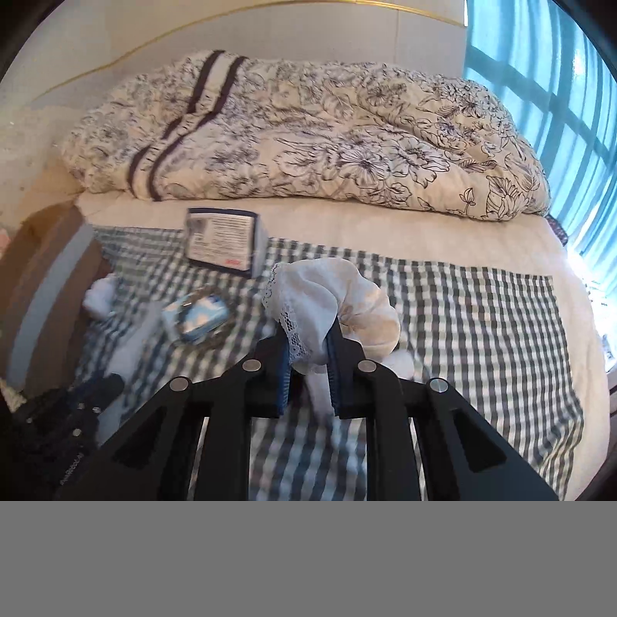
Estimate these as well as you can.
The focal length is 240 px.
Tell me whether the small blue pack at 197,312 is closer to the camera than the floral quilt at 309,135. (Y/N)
Y.

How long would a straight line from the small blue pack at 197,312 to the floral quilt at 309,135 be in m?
Approx. 0.380 m.

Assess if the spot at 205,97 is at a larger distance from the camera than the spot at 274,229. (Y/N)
Y.

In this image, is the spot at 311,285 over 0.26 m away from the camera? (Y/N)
N.

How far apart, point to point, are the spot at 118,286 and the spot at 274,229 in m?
Approx. 0.274 m.

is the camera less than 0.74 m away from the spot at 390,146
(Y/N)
Y.

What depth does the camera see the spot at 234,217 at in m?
Approx. 0.276 m.

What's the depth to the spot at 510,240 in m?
Approx. 0.328 m.

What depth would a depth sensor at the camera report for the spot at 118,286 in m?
Approx. 0.286 m.

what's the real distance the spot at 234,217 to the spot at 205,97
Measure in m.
Approx. 0.594 m.

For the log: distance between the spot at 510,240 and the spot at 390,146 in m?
Approx. 0.296 m.

